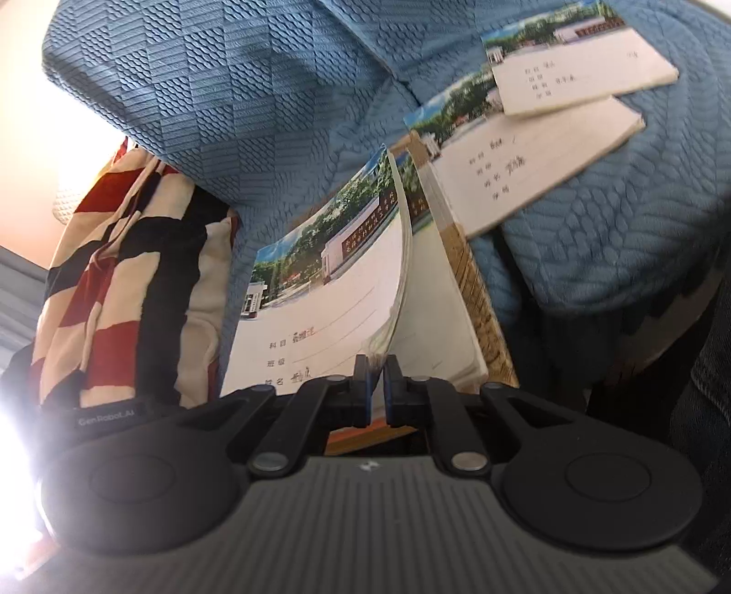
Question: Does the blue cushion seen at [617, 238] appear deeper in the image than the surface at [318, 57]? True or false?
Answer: False

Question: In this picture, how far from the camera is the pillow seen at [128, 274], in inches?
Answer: 15.3 in

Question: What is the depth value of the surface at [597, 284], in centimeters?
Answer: 18.7 cm

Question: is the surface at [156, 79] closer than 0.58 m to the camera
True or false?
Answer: True

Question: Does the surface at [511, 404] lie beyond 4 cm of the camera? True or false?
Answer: True

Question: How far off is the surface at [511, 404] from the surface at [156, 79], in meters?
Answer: 0.537 m

